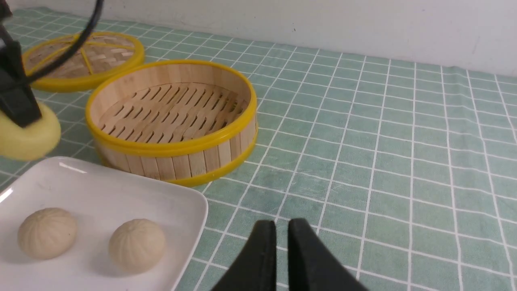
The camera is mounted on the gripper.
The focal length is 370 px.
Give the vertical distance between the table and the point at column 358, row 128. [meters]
0.00 meters
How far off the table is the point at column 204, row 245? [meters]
0.00 meters
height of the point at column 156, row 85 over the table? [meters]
0.04 meters
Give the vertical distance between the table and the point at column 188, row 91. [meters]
0.03 meters
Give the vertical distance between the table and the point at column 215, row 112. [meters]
0.03 meters
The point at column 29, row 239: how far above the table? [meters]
0.04 meters
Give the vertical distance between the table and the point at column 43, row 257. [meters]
0.02 meters
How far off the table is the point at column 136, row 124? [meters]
0.03 meters
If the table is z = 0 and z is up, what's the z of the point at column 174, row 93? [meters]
0.03 meters
